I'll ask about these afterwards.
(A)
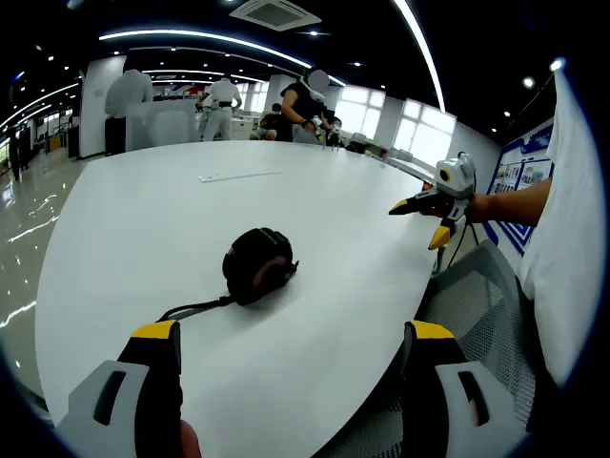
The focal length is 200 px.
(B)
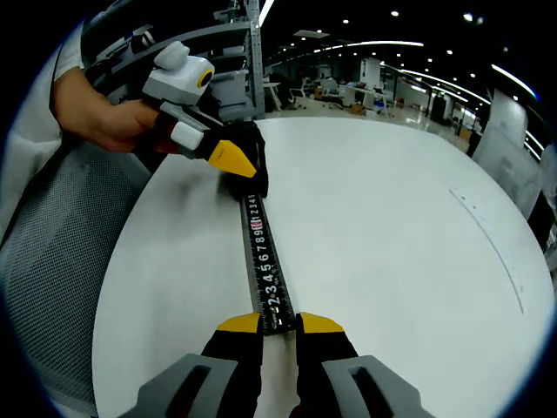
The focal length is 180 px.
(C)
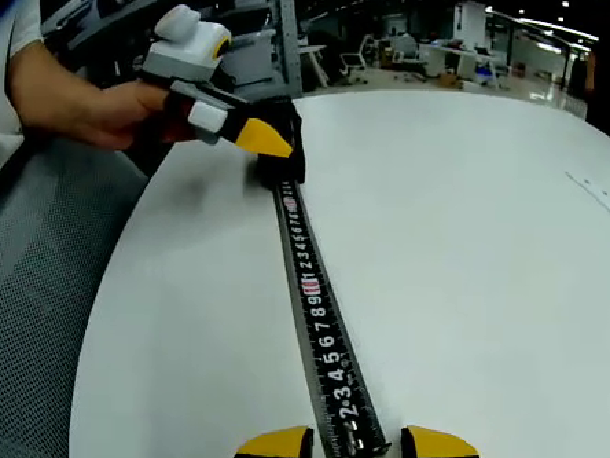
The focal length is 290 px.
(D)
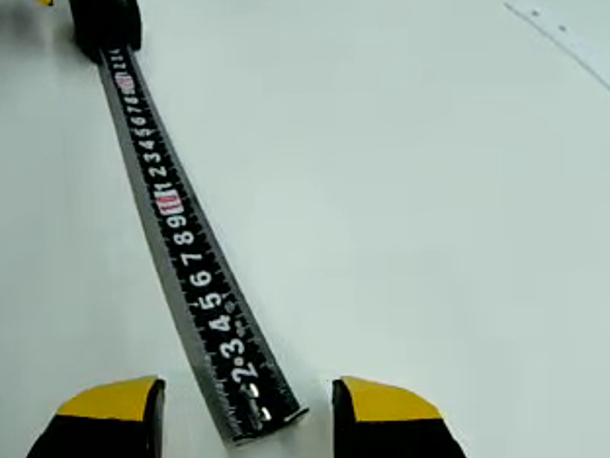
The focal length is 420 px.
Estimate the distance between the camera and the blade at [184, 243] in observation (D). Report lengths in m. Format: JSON {"estimate_m": 0.17}
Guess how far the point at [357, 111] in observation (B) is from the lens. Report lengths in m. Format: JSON {"estimate_m": 3.51}
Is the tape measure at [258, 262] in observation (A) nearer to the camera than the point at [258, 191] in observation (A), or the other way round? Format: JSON {"estimate": "tape measure at [258, 262] in observation (A)"}
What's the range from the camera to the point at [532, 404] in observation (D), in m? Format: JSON {"estimate_m": 0.15}
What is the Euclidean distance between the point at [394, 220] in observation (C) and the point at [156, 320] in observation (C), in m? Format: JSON {"estimate_m": 0.19}
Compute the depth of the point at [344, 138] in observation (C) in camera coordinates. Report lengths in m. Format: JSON {"estimate_m": 0.38}
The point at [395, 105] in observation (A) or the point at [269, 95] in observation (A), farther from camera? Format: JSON {"estimate": "point at [269, 95] in observation (A)"}
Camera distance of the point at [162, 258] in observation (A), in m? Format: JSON {"estimate_m": 0.25}
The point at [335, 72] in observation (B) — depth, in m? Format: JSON {"estimate_m": 4.16}
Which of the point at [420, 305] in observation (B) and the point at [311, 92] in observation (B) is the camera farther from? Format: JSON {"estimate": "point at [311, 92] in observation (B)"}
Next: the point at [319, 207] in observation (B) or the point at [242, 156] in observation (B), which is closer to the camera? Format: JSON {"estimate": "point at [242, 156] in observation (B)"}
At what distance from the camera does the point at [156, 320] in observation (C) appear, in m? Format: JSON {"estimate_m": 0.18}
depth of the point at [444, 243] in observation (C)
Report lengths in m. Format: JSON {"estimate_m": 0.19}
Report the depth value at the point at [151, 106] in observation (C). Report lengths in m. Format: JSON {"estimate_m": 0.22}
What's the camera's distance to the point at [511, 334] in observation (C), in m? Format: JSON {"estimate_m": 0.13}
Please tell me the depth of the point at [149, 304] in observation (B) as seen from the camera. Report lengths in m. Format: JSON {"estimate_m": 0.13}
